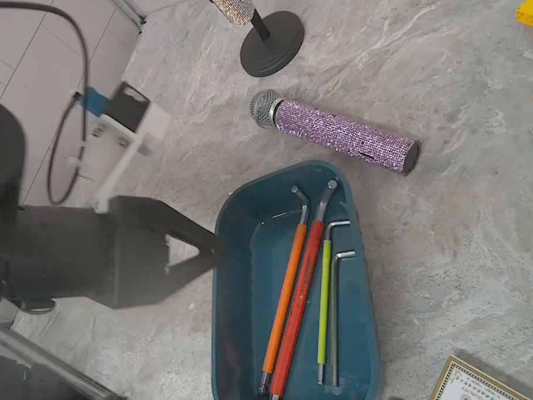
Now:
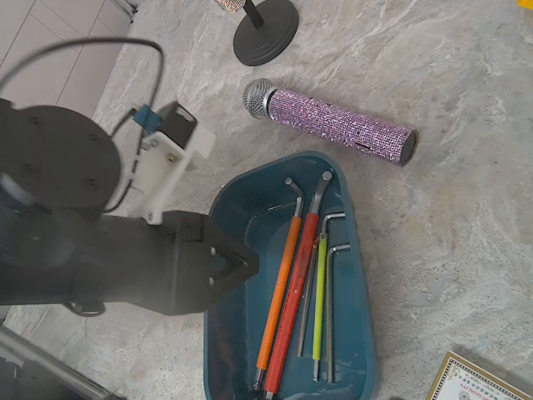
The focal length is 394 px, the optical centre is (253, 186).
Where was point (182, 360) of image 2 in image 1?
[189, 363]
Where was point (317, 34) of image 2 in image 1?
[322, 47]
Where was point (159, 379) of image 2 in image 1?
[166, 382]
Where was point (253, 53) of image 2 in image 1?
[259, 64]
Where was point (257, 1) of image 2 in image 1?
[263, 14]
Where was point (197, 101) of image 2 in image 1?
[204, 110]
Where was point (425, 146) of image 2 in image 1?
[427, 157]
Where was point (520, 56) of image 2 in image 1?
[520, 70]
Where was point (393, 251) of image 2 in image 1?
[396, 258]
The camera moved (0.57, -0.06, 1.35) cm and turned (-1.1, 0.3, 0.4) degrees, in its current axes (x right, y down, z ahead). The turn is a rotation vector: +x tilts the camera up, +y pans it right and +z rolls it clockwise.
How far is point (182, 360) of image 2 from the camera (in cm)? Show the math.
In image 1: (189, 363)
Lens distortion: small, but non-square pixels can throw off triangulation
Depth by eye ≈ 49.6 cm
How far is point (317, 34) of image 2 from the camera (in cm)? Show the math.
In image 1: (322, 47)
Lens distortion: small, but non-square pixels can throw off triangulation
Depth by eye ≈ 59.5 cm
